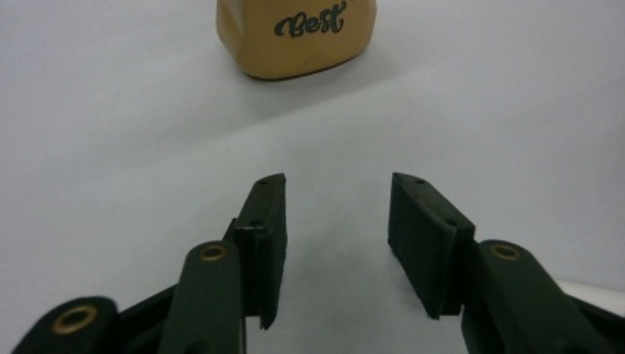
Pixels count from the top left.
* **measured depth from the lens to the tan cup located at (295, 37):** 5.8 in
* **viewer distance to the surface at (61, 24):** 8.7 in
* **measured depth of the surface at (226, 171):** 5.7 in
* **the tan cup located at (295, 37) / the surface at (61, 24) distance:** 7.4 in
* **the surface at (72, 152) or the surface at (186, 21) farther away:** The surface at (186, 21)
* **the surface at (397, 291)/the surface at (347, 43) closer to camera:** The surface at (397, 291)
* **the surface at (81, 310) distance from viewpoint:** 2.2 in
